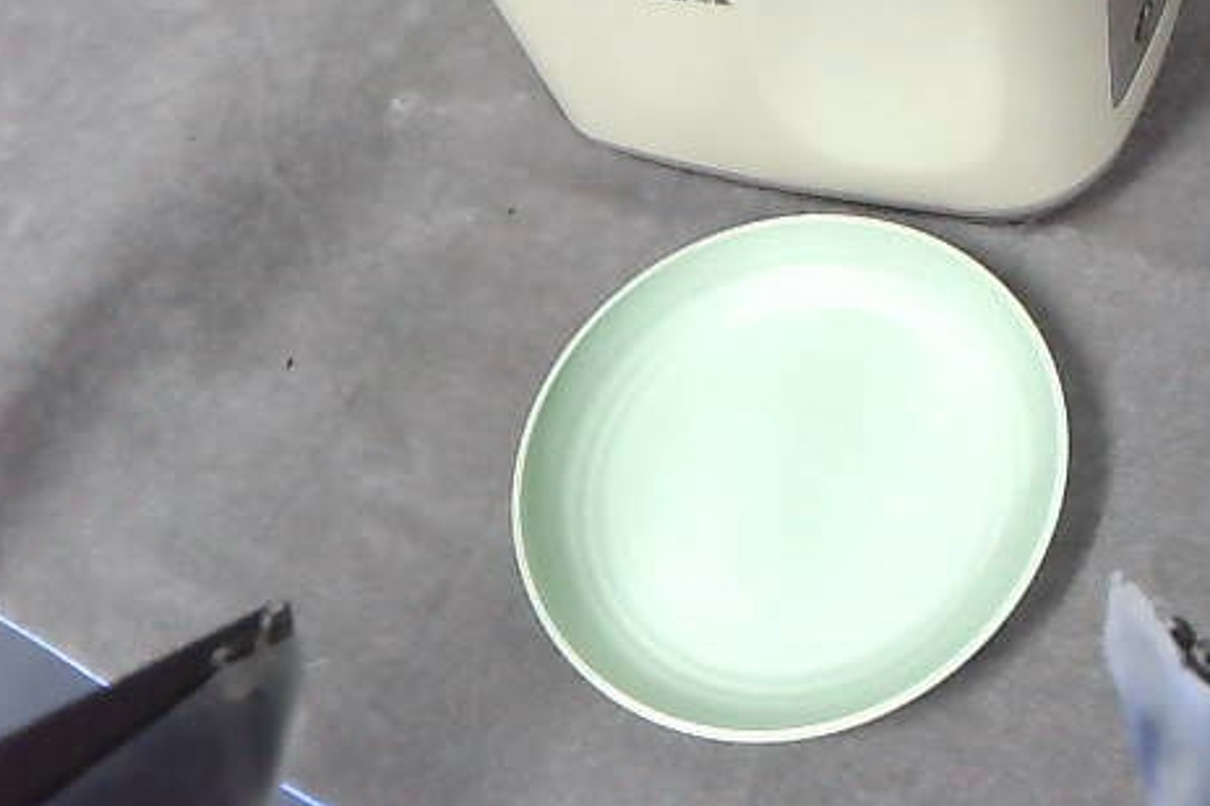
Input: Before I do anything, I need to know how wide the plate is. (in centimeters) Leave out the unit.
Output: 19.8
